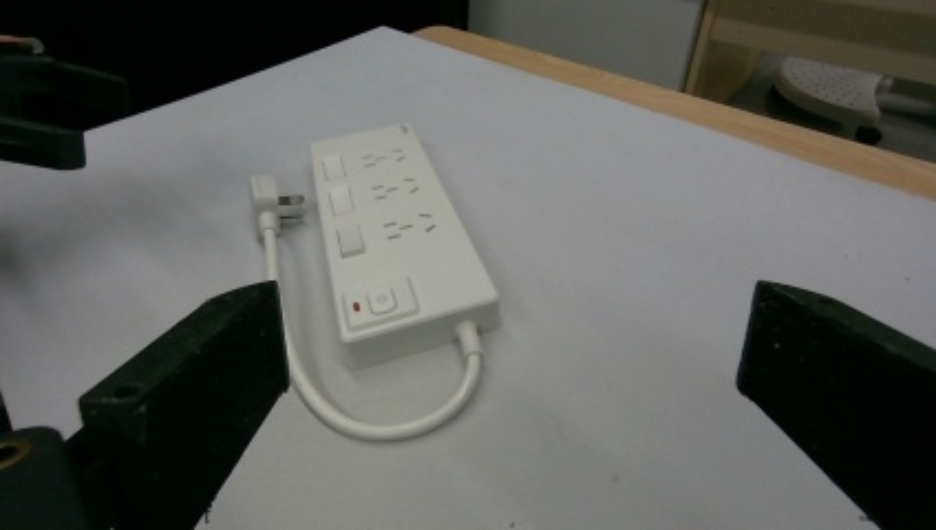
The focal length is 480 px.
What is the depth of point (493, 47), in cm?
62.3
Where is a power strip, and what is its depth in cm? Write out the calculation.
Position in the image: (411, 281)
Edge pixels: (328, 256), (462, 228)
Size in pixels = sqrt((462 - 328)**2 + (256 - 228)**2) = 137 px
Physical size ~ 8.2 cm
Distance from the camera = focal length * physical size / size in pixels = 480 * 8.2 / 137 = 28.7 cm
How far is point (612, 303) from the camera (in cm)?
27.8
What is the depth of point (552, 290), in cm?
28.8
